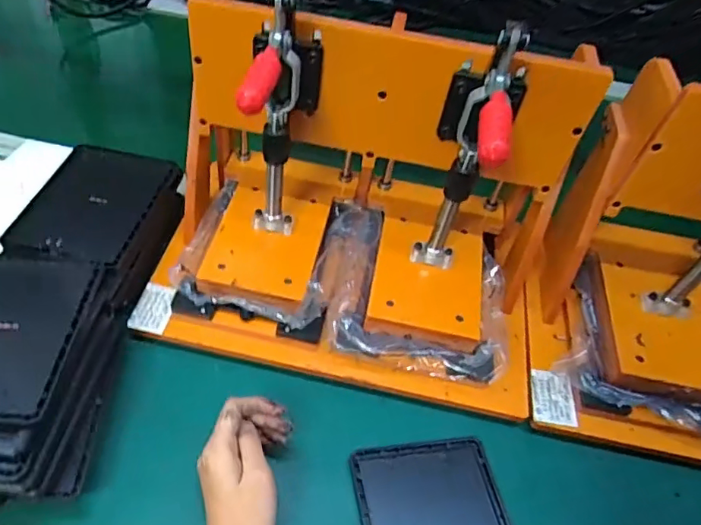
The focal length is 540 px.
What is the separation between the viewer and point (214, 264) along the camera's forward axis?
1.624ft

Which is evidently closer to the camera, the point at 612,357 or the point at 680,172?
the point at 612,357

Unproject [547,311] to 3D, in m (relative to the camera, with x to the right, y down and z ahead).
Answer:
(0.198, 0.052, 0.564)

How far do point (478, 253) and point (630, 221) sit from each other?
16.9 centimetres

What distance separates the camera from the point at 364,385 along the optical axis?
0.495m

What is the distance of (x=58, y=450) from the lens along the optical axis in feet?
1.250

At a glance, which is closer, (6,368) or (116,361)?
(6,368)

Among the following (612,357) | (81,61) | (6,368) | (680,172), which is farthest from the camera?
(81,61)

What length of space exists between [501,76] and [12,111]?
0.839m

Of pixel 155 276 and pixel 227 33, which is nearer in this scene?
pixel 227 33

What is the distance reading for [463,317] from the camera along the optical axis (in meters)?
0.498

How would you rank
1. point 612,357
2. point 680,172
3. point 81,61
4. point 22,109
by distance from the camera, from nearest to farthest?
point 612,357, point 680,172, point 22,109, point 81,61

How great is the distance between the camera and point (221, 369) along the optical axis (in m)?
0.499

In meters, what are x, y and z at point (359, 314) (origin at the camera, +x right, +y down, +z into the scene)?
(0.007, 0.051, 0.507)

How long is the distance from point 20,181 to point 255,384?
0.386 meters

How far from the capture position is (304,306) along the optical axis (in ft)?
1.573

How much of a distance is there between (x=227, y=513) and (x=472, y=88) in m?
0.359

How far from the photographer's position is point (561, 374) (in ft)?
1.670

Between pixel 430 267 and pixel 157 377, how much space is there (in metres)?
0.284

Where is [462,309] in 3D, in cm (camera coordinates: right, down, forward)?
(10.2, 4.5, 50.4)

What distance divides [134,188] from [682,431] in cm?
56.2

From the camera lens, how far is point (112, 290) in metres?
0.469

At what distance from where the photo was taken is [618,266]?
56.7 cm
